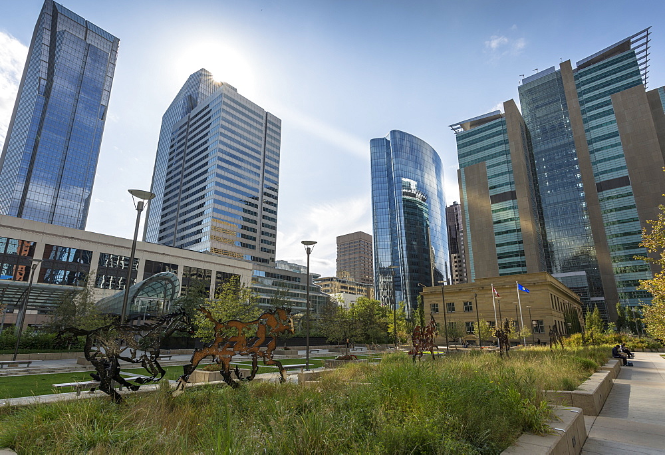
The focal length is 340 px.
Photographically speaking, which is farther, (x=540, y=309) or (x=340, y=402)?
(x=540, y=309)

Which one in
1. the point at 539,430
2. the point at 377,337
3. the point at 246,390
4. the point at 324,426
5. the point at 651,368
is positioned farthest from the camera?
the point at 377,337

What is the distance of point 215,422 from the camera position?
576 centimetres

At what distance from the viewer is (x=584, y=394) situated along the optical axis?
954cm

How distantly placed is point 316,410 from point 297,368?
641 inches

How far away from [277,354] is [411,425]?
31394 mm

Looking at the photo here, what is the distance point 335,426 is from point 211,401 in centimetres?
407

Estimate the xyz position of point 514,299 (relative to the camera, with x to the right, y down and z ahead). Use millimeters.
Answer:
(32836, 12906, 61438)

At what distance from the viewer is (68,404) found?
6379mm

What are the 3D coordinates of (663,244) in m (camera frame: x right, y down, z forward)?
(15.68, 0.80, 16.12)

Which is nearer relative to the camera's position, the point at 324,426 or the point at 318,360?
the point at 324,426

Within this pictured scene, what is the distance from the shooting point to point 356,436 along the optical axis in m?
4.78

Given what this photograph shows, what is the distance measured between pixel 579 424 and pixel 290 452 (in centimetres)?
661

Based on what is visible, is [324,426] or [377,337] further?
[377,337]

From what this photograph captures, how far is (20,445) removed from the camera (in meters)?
4.98

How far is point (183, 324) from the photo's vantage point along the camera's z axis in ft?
35.7

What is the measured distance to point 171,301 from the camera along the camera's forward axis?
44.7 metres

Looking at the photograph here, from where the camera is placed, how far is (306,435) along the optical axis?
454cm

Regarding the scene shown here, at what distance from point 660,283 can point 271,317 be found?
1852 cm

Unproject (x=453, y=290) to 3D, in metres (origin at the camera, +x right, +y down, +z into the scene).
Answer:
(25.12, 13.01, 70.44)

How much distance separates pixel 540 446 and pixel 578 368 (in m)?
11.9

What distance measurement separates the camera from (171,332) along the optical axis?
1009cm

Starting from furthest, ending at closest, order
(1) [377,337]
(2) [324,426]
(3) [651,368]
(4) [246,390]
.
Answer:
(1) [377,337] → (3) [651,368] → (4) [246,390] → (2) [324,426]
